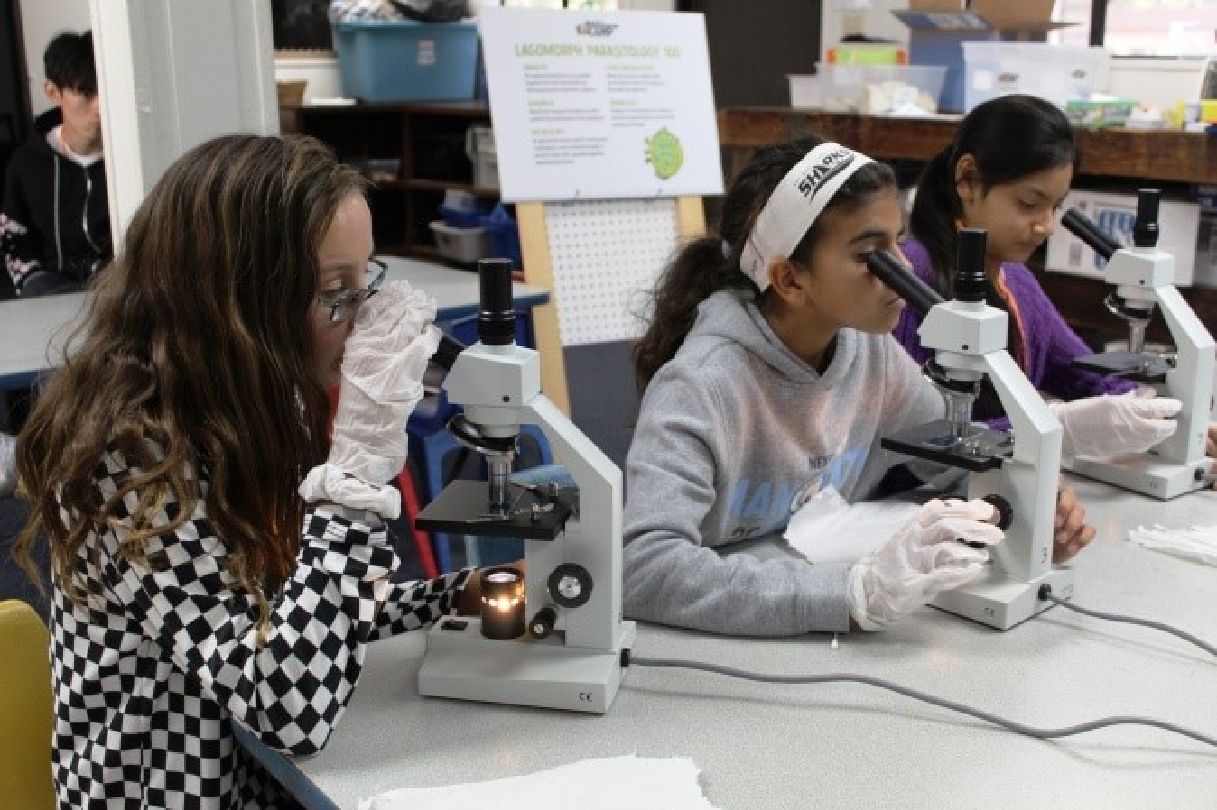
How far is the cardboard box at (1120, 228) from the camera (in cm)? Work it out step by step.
Edge pixels: (1048, 238), (1196, 255)
Actual size ≈ 34.7 cm
Size in pixels = √((1196 - 1048)² + (255 - 238)²) = 149 px
Focal length ≈ 1220 px
Depth = focal length × actual size / size in pixels = 1220 × 34.7 / 149 = 284.1 cm
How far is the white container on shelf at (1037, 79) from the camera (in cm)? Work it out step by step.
Edge pixels: (964, 76), (1109, 74)
Actual size ≈ 37.8 cm
Size in pixels = √((1109 - 964)² + (76 - 74)²) = 145 px
Depth = focal length × actual size / size in pixels = 1220 × 37.8 / 145 = 318.0 cm
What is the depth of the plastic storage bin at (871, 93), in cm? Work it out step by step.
Edge pixels: (815, 89), (941, 90)
Actual size ≈ 34.5 cm
Size in pixels = √((941 - 815)² + (90 - 89)²) = 126 px
Depth = focal length × actual size / size in pixels = 1220 × 34.5 / 126 = 334.0 cm
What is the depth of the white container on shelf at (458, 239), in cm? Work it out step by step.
Edge pixels: (432, 237), (487, 245)
Actual size ≈ 25.4 cm
Size in pixels = √((487 - 432)² + (245 - 237)²) = 56 px
Depth = focal length × actual size / size in pixels = 1220 × 25.4 / 56 = 553.4 cm
